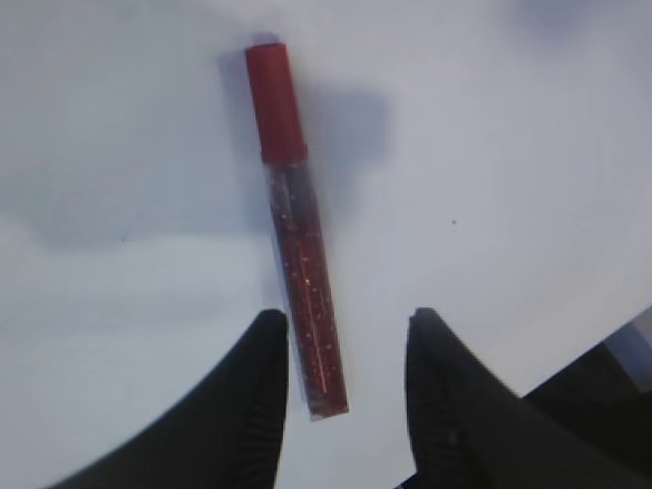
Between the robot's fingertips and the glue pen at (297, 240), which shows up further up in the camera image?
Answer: the glue pen at (297, 240)
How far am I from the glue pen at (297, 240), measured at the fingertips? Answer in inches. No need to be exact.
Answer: ~2 in
